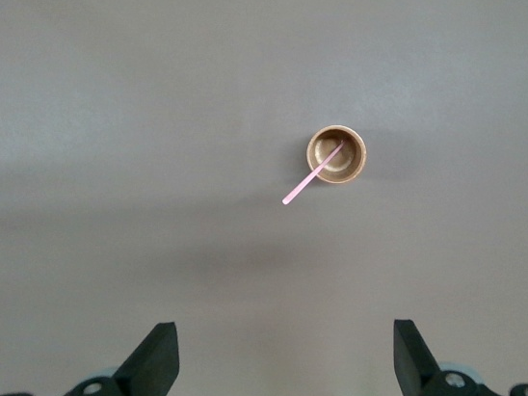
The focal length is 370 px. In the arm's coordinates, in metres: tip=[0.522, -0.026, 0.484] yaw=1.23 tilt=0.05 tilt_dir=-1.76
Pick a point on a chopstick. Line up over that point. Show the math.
Chopstick: at (310, 179)
Spot straight below the gripper: (316, 191)
Offset right in the picture ≈ -0.008 m
Offset up in the picture ≈ 0.026 m
Picture right, in the arm's axes = (cos(yaw), sin(yaw)) = (cos(1.23), sin(1.23)) = (0.334, 0.942)
Picture up, in the arm's axes = (-sin(yaw), cos(yaw)) = (-0.942, 0.334)
Move = offset right × picture right + offset up × picture up = -0.008 × (0.334, 0.942) + 0.026 × (-0.942, 0.334) = (-0.027, 0.001) m
Goal = tip + move = (0.522, -0.026) + (-0.027, 0.001) = (0.495, -0.025) m
Length of the move = √((-0.027)² + 0.001²) = 0.027 m
Already lined up (within 0.02 m)? 0.027 ≥ 0.02, so no
